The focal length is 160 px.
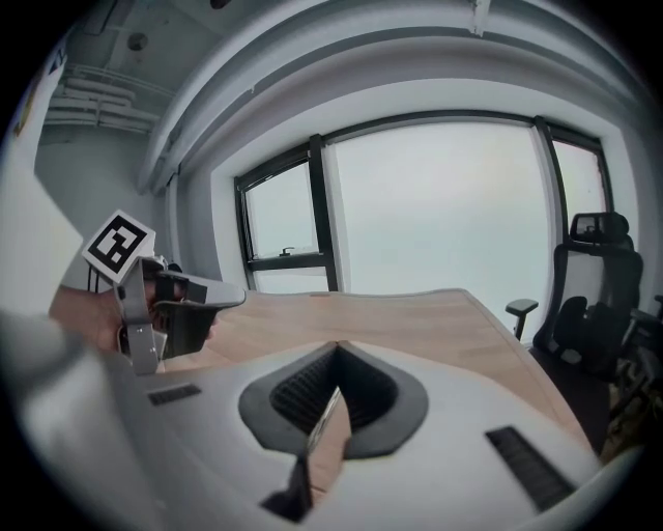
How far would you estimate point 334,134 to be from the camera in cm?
94.1

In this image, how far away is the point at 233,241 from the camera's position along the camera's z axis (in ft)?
4.313

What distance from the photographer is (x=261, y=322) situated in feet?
1.866

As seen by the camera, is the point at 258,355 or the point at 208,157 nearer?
the point at 258,355

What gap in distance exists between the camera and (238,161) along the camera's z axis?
41.48 inches

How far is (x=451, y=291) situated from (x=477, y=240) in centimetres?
50.9

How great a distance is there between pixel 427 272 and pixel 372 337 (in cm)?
74.8

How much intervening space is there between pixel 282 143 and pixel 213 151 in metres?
0.716

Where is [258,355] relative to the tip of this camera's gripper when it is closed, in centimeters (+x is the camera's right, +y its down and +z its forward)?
(-20.1, 19.8, 25.9)

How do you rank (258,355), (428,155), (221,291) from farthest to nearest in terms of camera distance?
(428,155) → (258,355) → (221,291)

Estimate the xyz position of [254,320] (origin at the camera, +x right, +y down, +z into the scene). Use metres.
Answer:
(-0.329, 0.236, 0.578)

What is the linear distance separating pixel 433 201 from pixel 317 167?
2.633 feet

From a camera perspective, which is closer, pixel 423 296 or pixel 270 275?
pixel 423 296

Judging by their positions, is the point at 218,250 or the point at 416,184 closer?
the point at 416,184

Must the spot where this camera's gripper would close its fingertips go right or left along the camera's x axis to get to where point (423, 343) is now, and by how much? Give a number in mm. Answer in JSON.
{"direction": "right", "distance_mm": 224}

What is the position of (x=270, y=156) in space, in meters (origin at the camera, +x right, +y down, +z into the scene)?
(-0.539, -0.904, 1.116)

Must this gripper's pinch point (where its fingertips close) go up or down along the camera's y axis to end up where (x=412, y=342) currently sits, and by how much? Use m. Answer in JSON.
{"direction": "down", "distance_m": 0.145}

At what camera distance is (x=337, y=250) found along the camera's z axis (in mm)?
1099

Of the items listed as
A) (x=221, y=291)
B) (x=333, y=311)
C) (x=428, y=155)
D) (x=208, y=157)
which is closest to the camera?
(x=221, y=291)

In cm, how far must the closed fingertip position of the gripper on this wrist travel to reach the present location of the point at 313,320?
46.5

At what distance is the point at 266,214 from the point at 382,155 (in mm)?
1072

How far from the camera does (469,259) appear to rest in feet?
2.672

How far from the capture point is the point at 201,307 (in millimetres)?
136

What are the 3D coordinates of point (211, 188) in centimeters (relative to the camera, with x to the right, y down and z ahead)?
(-108.8, -66.4, 109.7)

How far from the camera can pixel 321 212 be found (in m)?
1.036

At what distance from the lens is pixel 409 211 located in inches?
35.98

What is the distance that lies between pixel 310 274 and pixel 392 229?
696 millimetres
